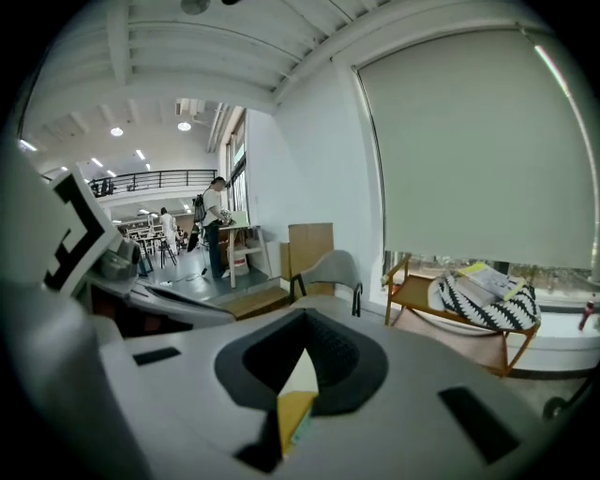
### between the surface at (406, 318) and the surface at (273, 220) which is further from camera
the surface at (273, 220)

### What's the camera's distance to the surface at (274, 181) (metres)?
around 1.85 m

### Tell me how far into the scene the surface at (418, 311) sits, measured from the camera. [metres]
around 0.69 m

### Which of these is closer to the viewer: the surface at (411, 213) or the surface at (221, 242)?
the surface at (411, 213)

